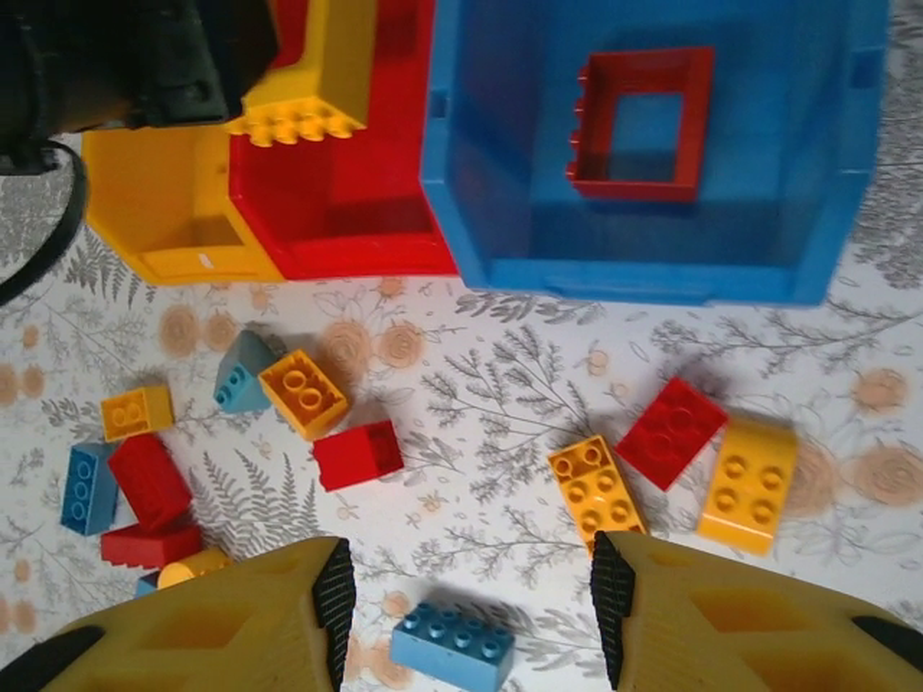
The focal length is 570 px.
1. 63 millimetres of clearance, enough for the red brick at (674, 428)? Yes or no?
yes
2. Quick question, how long is the red brick at (674, 428)? (Unit: millimeters)
approx. 48 millimetres
3. How far is the orange brick at (597, 490) from me, looking through this camera? (Unit: millimeters)
approx. 285 millimetres
4. Give me the range from the camera to the red frame lego. (Unit: millimeters)
approx. 256 millimetres
5. Estimate how far from the lens the blue brick at (452, 645) is. (Unit: millimeters)
approx. 304 millimetres
